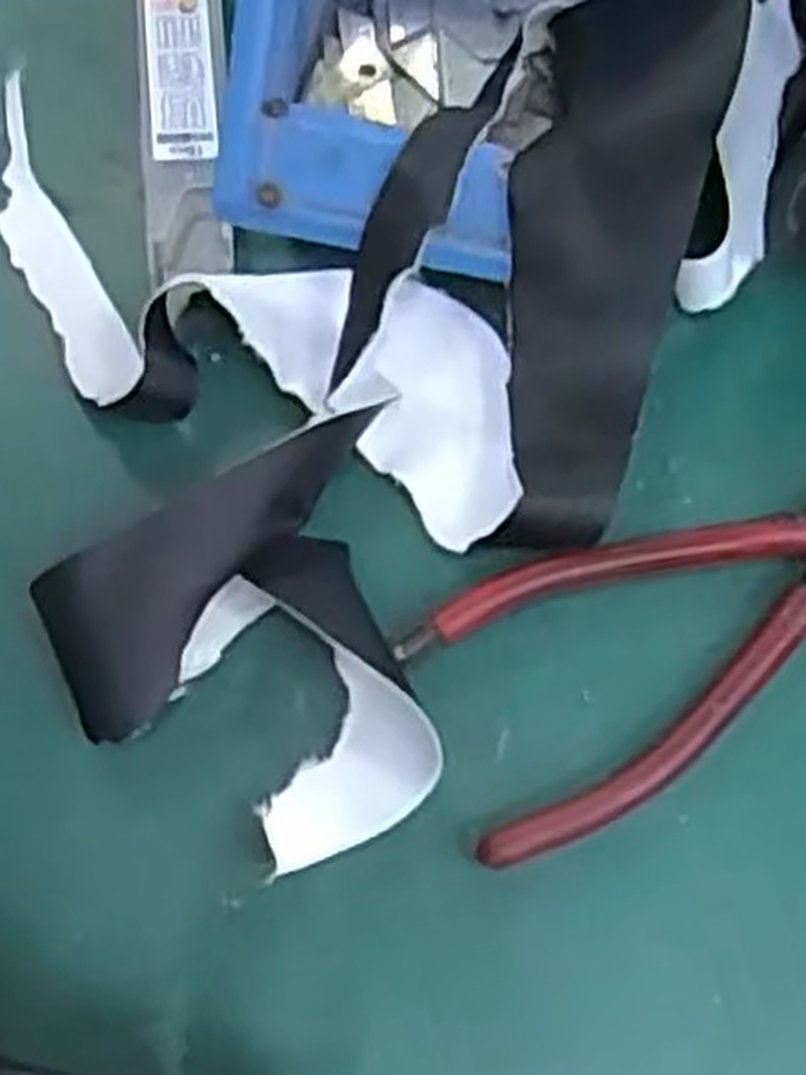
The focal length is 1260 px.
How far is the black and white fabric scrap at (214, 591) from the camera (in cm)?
28.5
